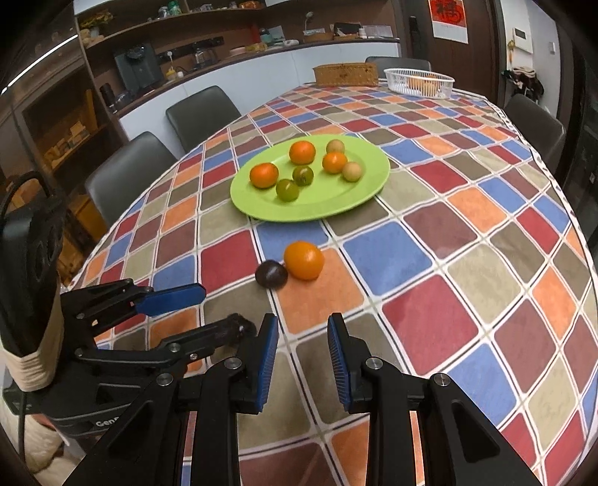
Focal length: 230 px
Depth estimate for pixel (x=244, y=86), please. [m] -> 1.162 m
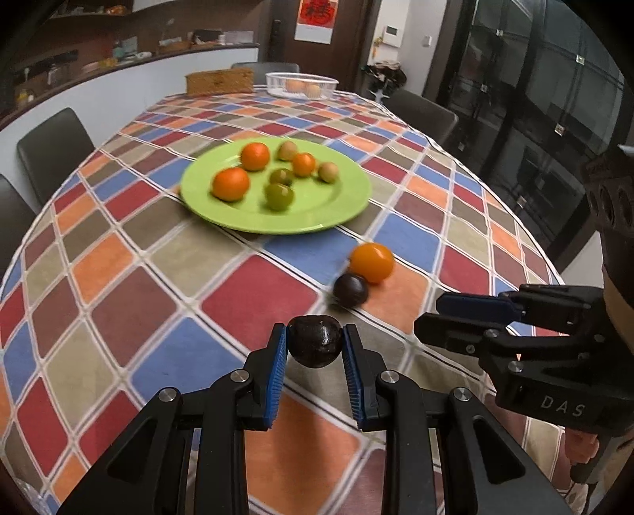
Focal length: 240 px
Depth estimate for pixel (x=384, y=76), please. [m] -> 1.514 m
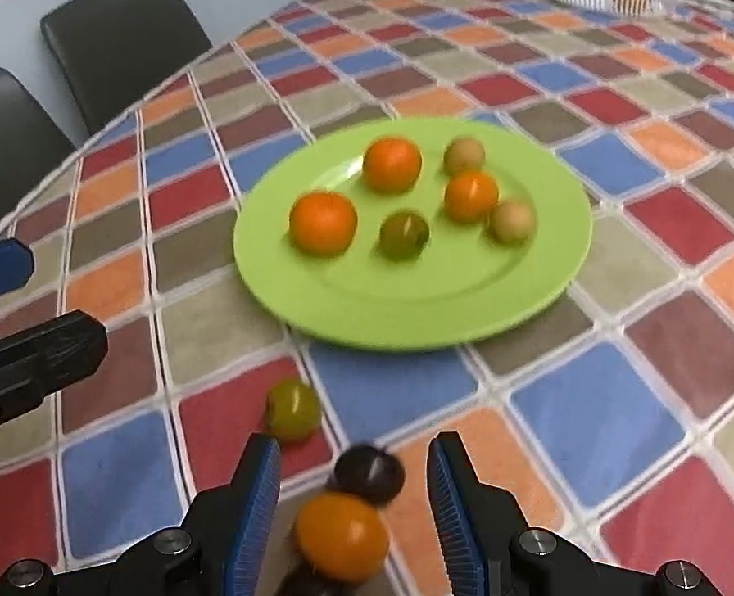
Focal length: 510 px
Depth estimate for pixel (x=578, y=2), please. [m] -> 0.651 m
